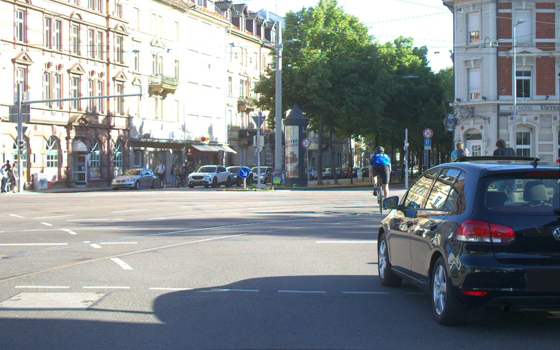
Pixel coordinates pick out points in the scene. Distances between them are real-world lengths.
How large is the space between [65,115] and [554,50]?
31.4m

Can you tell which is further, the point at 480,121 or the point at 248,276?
the point at 480,121

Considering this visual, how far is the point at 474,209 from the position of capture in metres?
8.64

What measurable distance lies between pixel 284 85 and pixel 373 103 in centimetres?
651

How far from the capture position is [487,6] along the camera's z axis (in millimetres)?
58277

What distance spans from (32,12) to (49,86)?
4.80 m

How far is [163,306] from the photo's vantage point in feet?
32.1

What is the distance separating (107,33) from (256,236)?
56.6 meters

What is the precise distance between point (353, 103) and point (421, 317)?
195ft

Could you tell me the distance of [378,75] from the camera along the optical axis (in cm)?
6941

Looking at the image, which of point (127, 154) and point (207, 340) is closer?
point (207, 340)

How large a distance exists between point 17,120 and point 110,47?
47.8ft

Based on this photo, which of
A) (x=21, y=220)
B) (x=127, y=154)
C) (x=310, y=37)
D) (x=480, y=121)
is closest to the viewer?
(x=21, y=220)

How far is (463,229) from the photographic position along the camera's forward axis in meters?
8.45

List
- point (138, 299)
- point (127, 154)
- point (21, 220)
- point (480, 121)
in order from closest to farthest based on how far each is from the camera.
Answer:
1. point (138, 299)
2. point (21, 220)
3. point (480, 121)
4. point (127, 154)

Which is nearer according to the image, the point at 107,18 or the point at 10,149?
the point at 10,149

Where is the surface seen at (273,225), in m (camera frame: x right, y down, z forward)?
(-0.09, 1.11, 20.60)

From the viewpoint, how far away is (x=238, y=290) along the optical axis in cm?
1116

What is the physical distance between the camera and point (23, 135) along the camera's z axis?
199ft

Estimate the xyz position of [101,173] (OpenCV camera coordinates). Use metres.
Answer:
(-12.63, 0.15, 71.65)

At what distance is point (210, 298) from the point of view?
1019 centimetres

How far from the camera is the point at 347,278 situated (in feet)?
39.9

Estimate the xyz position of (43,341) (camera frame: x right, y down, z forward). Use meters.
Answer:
(-1.83, 1.31, 7.78)
